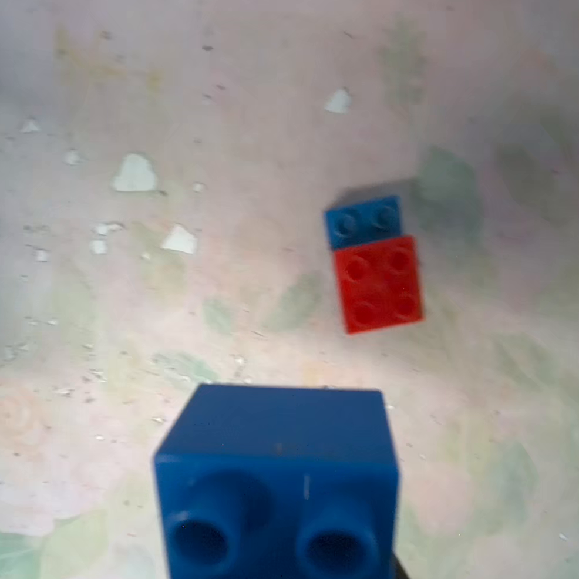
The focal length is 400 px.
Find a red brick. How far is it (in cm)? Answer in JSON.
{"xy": [380, 285], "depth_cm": 15.4}
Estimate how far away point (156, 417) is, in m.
0.213
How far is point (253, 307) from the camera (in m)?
0.199
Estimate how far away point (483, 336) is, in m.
0.194
